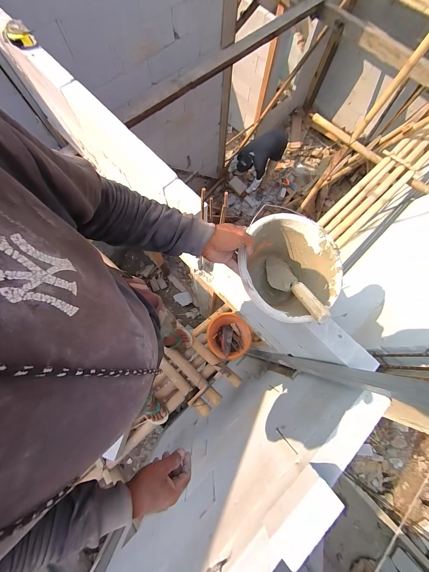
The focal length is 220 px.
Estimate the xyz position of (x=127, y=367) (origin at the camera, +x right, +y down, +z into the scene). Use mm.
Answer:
(-110, 103, 273)

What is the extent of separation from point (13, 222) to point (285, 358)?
1.107m

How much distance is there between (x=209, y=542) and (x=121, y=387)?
0.710 m

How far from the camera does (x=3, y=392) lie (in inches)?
5.60

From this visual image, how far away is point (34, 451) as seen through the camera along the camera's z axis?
17.3 cm

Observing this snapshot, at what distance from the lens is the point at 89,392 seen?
0.222 m

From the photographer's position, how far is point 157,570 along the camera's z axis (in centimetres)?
71.4

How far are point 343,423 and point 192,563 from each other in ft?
1.933

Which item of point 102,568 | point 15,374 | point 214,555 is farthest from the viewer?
point 102,568

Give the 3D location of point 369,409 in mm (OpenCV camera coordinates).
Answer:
(424, 337, 595)

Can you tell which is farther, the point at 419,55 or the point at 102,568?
the point at 419,55

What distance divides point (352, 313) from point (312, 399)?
54.8cm

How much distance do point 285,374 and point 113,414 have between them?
1.027 metres

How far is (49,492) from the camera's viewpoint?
7.96 inches

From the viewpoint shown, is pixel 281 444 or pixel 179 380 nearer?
pixel 281 444

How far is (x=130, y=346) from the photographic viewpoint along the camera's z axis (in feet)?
0.943

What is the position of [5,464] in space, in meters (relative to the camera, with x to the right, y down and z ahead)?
(-0.146, 0.125, 0.152)

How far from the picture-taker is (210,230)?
428 millimetres

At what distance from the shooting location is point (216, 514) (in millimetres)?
697

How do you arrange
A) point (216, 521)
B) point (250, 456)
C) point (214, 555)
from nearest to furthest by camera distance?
1. point (214, 555)
2. point (216, 521)
3. point (250, 456)

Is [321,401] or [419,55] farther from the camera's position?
[419,55]

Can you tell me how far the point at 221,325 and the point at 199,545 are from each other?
0.924 meters

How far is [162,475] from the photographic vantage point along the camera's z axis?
0.427m
